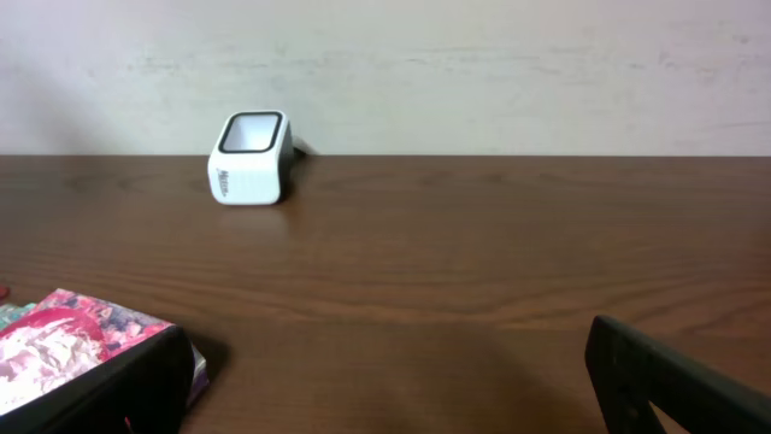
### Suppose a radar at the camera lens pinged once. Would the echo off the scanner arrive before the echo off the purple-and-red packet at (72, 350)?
No

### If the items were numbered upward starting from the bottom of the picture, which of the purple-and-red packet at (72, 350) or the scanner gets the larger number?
The scanner

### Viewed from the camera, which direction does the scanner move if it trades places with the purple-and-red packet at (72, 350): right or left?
Left

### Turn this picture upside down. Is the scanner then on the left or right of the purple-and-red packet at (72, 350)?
Left

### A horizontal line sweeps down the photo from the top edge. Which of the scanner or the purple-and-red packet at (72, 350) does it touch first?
The scanner

